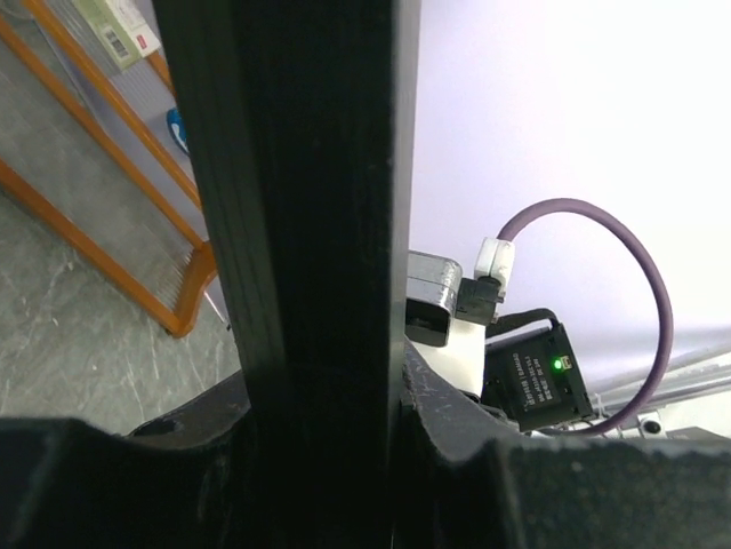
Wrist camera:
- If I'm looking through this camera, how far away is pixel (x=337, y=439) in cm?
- 8.1 centimeters
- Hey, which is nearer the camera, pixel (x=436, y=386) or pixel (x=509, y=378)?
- pixel (x=436, y=386)
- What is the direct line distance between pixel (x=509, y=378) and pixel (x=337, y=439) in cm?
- 21.0 centimeters
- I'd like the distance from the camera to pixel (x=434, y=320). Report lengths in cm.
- 20.5 centimeters
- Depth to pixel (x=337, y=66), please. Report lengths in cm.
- 5.0 centimeters
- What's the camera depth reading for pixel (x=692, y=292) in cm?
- 81.0 centimeters
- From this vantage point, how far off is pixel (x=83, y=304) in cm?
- 57.3 centimeters
